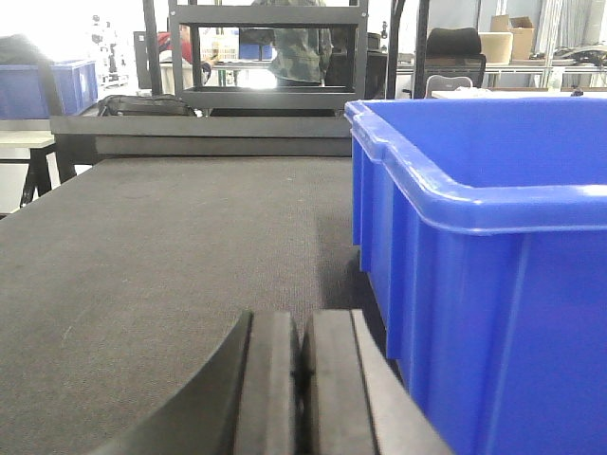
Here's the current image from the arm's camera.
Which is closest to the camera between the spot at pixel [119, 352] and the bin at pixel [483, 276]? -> The bin at pixel [483, 276].
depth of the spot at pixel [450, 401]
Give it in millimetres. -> Depth: 236 millimetres.
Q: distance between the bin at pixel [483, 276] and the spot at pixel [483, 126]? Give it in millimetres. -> My estimate is 350 millimetres.
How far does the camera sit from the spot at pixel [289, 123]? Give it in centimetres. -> I'd estimate 101.5 centimetres.
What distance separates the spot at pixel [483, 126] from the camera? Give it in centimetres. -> 51.5 centimetres.
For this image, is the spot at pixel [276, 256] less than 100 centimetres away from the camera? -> Yes.
